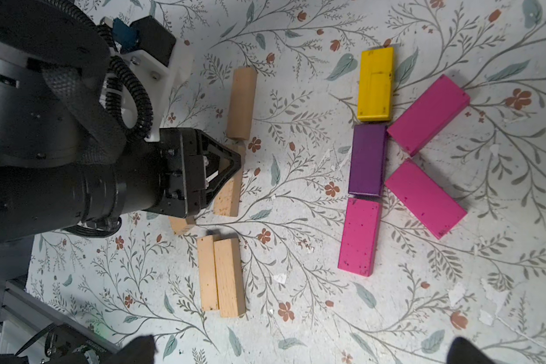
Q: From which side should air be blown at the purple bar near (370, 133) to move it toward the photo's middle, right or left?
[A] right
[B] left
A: A
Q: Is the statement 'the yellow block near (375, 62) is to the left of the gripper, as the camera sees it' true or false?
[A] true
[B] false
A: B
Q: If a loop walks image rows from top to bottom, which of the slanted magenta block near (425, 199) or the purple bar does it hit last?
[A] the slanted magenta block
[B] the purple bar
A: A
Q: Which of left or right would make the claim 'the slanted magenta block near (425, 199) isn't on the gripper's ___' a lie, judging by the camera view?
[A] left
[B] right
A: B
